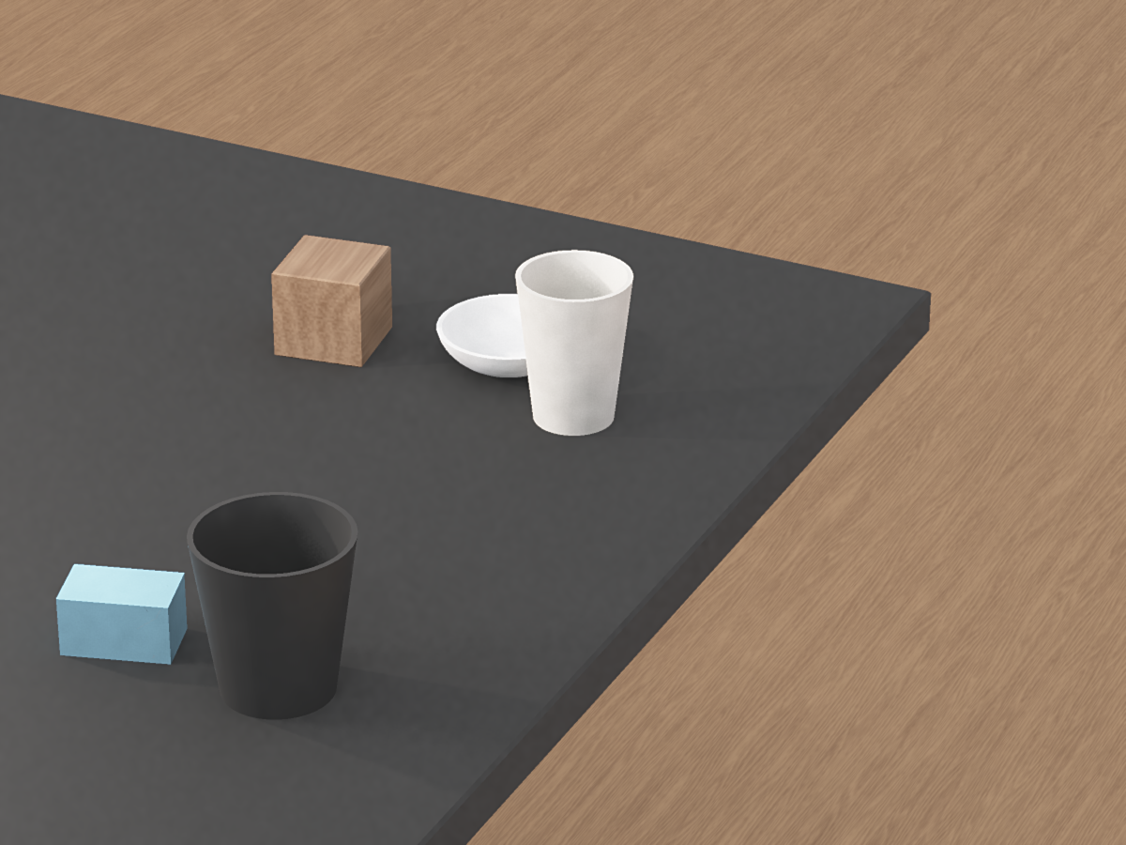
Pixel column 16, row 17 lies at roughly 15.3 ft from the camera.
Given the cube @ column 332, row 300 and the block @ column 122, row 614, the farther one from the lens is the cube.
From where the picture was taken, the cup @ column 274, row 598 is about 5.9 ft away.
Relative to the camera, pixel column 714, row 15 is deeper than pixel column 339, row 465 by 8.5 ft.
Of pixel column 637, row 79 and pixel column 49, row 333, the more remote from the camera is pixel column 637, row 79.
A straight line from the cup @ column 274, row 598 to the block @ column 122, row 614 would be 0.4 ft long.
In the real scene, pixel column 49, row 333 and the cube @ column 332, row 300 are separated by 0.6 ft, point to point.
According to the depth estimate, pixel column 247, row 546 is 6.2 ft from the camera.
